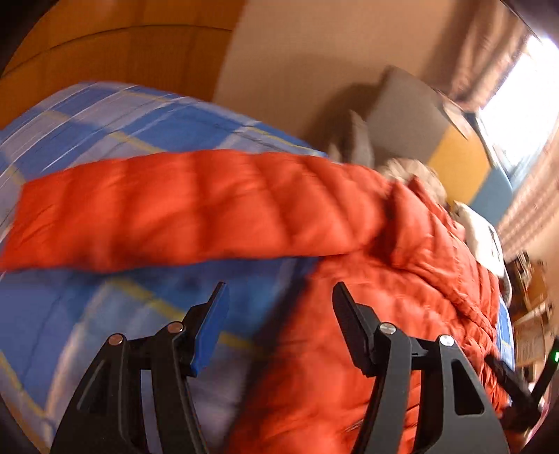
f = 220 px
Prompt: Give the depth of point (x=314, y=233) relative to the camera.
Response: 18.1 cm

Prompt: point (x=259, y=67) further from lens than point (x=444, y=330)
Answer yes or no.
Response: Yes

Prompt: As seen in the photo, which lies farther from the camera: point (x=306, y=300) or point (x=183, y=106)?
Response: Point (x=183, y=106)

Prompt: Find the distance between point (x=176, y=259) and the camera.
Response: 14.4 cm

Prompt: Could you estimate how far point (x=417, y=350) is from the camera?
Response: 6.3 cm

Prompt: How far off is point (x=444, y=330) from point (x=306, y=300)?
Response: 18.5 cm

